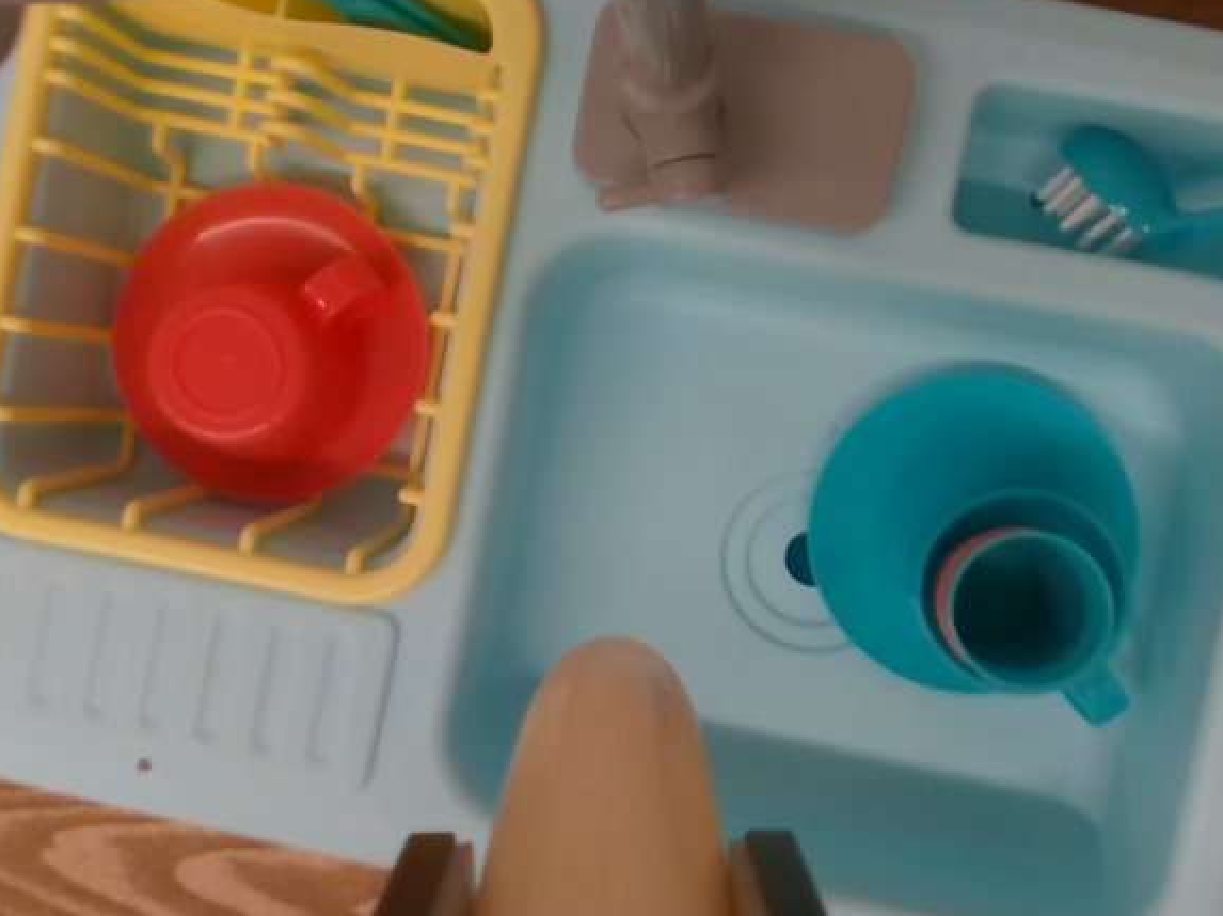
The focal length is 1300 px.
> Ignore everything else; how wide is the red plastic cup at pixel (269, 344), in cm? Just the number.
9.9
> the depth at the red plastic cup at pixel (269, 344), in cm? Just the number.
37.5
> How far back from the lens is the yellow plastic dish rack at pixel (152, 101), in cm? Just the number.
40.7
